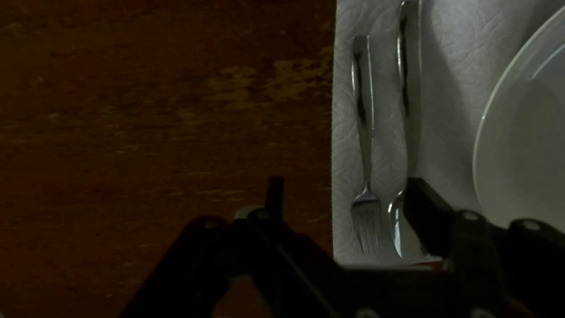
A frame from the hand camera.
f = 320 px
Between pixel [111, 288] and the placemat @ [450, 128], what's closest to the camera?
the placemat @ [450, 128]
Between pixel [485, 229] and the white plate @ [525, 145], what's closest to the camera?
pixel [485, 229]
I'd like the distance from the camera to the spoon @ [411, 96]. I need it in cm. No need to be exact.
24 centimeters
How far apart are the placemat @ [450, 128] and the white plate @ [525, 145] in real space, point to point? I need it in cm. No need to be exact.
6 centimeters
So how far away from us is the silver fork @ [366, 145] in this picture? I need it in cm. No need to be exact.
25 centimeters
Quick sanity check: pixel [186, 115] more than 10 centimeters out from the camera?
yes
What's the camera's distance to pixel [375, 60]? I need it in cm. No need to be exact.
23 centimeters
